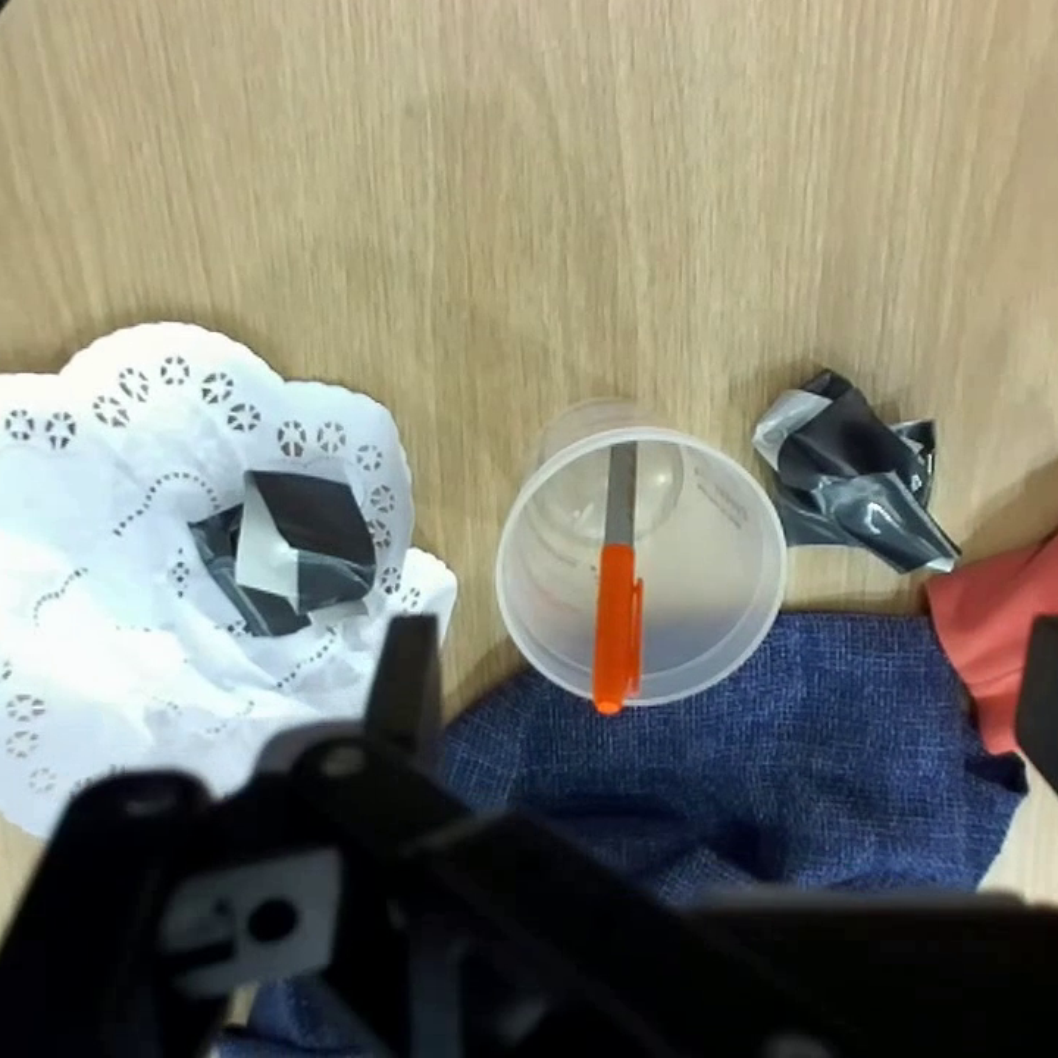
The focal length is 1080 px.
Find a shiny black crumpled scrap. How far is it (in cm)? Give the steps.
Pixel: (847, 470)
Endpoints: (830, 371), (867, 551)
Size in the image = sqrt((867 - 830)^2 + (551 - 371)^2) = 184 px
Real size ≈ 7.2 cm
Depth = focal length * real size / size in the image = 1080 * 7.2 / 184 = 42.3 cm
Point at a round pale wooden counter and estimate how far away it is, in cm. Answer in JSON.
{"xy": [516, 221], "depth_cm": 40.6}
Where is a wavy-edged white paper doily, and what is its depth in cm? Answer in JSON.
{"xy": [18, 588], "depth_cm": 43.5}
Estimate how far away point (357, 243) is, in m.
0.407
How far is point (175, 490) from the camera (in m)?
0.434
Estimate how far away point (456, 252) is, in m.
0.410
